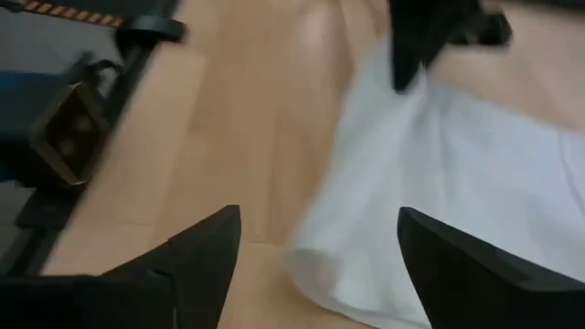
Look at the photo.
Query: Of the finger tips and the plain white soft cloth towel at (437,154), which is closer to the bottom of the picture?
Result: The finger tips
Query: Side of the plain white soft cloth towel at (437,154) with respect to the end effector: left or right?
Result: Right
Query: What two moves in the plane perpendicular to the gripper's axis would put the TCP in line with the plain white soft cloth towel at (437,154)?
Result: Right: 0.106 m; down: 0.021 m
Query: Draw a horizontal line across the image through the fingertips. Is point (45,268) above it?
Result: No
